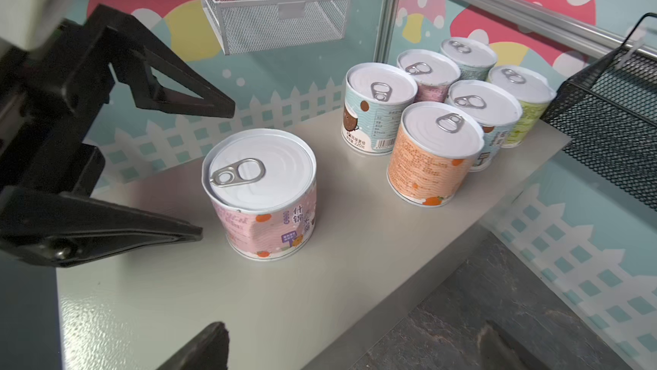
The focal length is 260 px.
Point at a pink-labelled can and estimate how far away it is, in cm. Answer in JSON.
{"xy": [258, 169], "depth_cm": 17.8}
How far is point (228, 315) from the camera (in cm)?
17.5
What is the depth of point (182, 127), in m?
0.64
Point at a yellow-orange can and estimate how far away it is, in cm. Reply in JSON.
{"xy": [439, 145], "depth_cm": 21.5}
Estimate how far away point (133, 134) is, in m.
0.59
